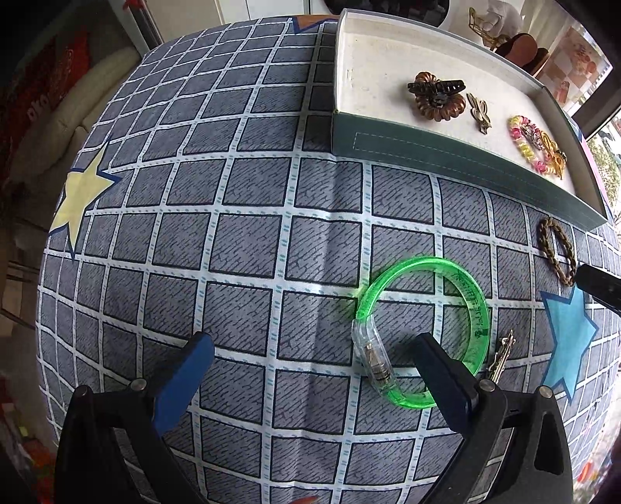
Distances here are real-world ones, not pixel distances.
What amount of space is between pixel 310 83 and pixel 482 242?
173 millimetres

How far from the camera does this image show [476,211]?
0.409 feet

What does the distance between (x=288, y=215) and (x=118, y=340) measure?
0.14 meters

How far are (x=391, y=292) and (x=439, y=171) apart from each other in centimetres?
8.4

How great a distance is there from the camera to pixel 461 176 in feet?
0.41

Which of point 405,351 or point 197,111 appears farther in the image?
point 197,111

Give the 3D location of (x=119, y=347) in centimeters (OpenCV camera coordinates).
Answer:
(-12.8, 5.5, 11.3)

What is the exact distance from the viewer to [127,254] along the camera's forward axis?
0.13 m

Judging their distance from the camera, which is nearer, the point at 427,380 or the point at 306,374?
the point at 427,380

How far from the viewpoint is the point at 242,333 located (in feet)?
0.38

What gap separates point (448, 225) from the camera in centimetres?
12.4

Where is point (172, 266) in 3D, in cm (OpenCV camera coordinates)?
(-8.2, 0.1, 12.3)

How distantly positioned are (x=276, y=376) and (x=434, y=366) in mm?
75

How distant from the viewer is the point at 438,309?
0.377ft

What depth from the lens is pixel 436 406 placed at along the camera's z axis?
104 mm

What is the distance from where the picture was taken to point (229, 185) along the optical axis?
133mm
